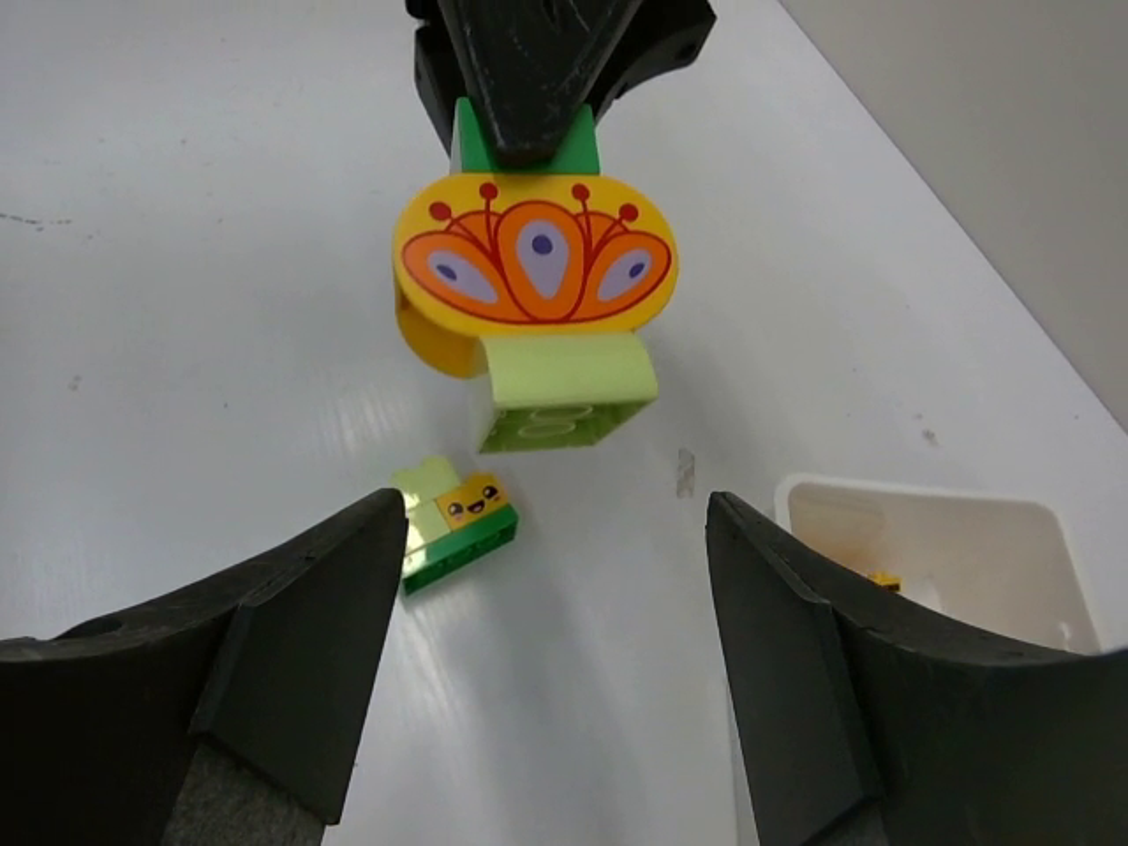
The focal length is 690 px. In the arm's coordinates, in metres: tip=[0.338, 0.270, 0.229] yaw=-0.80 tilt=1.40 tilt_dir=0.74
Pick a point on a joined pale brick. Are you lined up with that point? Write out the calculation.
Joined pale brick: pixel (568, 392)
Where the gripper would land if lowered straight down: (492, 679)
Offset right in the image ~ -0.002 m
Offset up in the image ~ 0.010 m
Image right, in the arm's axes = (cos(yaw), sin(yaw)) = (cos(-0.80), sin(-0.80)) = (0.697, -0.717)
Image up, in the arm's axes = (-sin(yaw), cos(yaw)) = (0.717, 0.697)
Move = offset right * image right + offset up * image up = -0.002 * (0.697, -0.717) + 0.010 * (0.717, 0.697) = (0.006, 0.008) m
Target = tip + move = (0.338, 0.270) + (0.006, 0.008) = (0.344, 0.278) m
Length of the move = sqrt(0.006**2 + 0.008**2) = 0.010 m
Lined up (within 0.02 m)? 0.010 < 0.02, so yes
